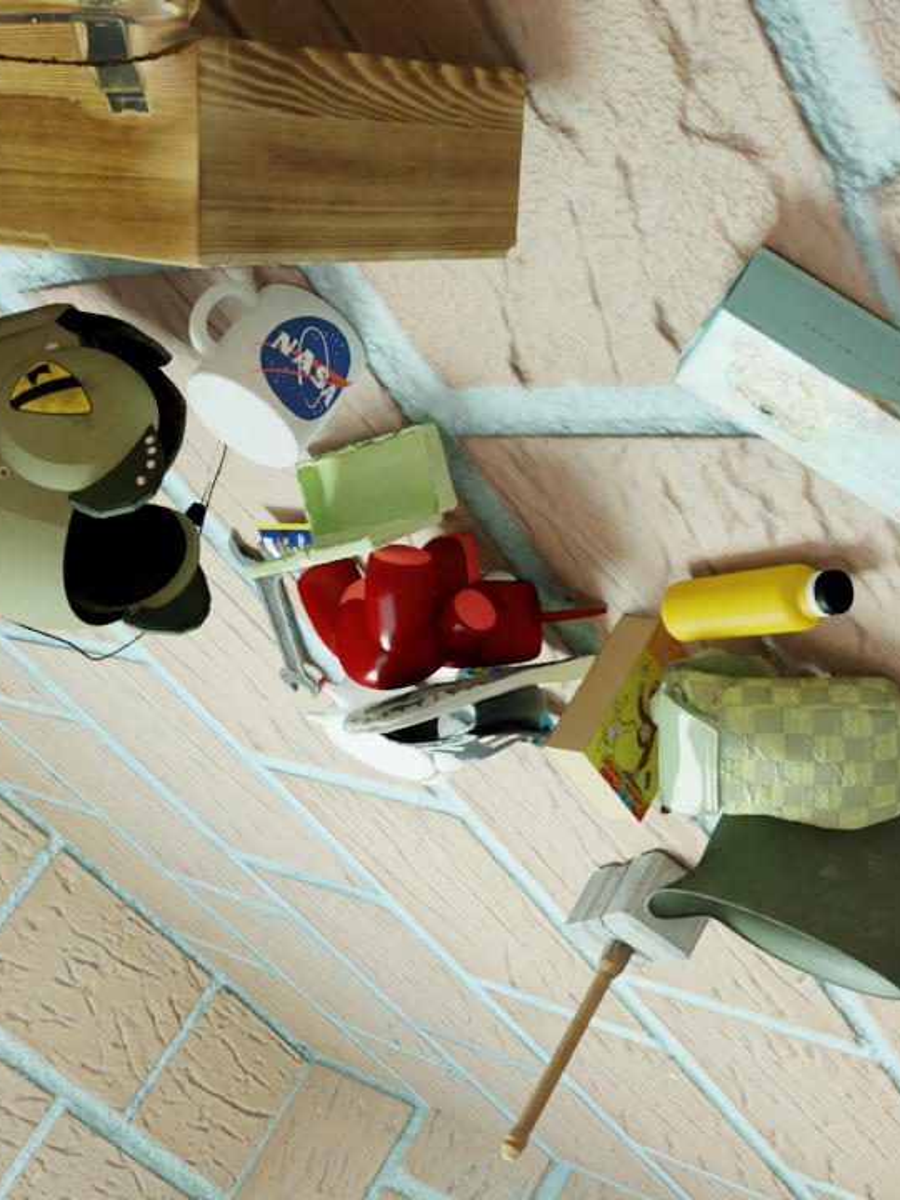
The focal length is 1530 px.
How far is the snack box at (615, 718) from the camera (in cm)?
115.4
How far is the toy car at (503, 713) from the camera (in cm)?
137.1
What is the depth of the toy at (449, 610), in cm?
118.0
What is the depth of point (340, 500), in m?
1.10
